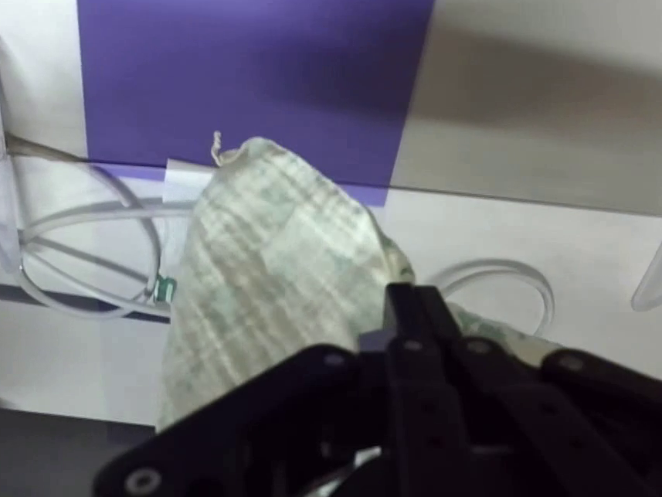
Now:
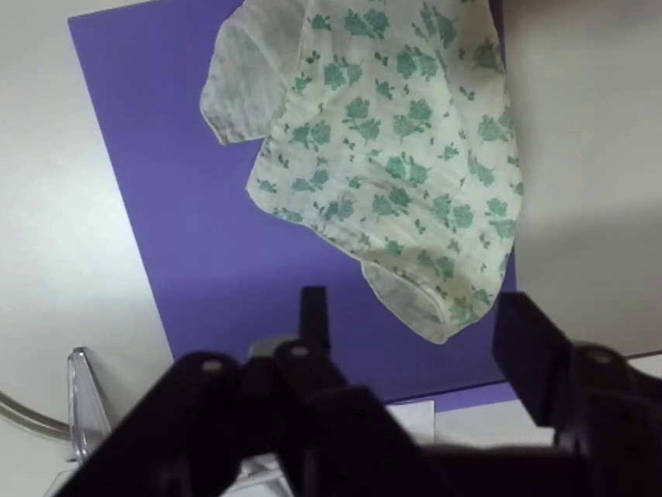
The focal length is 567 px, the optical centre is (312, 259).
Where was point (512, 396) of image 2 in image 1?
[378, 197]
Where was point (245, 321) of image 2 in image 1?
[160, 50]
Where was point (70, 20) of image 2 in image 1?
out of view
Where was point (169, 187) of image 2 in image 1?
out of view
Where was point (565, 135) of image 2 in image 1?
out of view
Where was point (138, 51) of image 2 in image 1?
out of view
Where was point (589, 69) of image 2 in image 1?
out of view
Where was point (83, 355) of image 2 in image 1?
out of view
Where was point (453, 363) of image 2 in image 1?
[338, 152]
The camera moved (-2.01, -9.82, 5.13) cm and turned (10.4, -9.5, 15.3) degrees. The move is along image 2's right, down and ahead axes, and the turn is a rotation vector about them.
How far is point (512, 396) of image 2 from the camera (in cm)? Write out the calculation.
Match in image 1: (378, 197)
Lens distortion: small
Corrected for the turn = (378, 197) rotated by (-10.4, 9.5, -15.3) degrees = (469, 271)
Shift in y = 271 - 396 = -125 px
Pixels from centre = 271 - 259 = 12 px
Depth = (focal length * move down - pixels from centre * move ahead) / shift = (567 * (-9.82) - 12 * 5.13) / (-125) = (-5567.94 - 61.56) / (-125) = -5629.5 / (-125) = 45.0 cm
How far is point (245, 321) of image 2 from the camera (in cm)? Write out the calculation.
Match in image 1: (160, 50)
Lens distortion: small
Corrected for the turn = (160, 50) rotated by (-10.4, 9.5, -15.3) degrees = (228, 196)
Shift in y = 196 - 321 = -125 px
Pixels from centre = 196 - 259 = -63 px
Depth = (focal length * move down - pixels from centre * move ahead) / shift = (567 * (-9.82) - (-63) * 5.13) / (-125) = (-5567.94 - (-323.19)) / (-125) = -5244.75 / (-125) = 42.0 cm
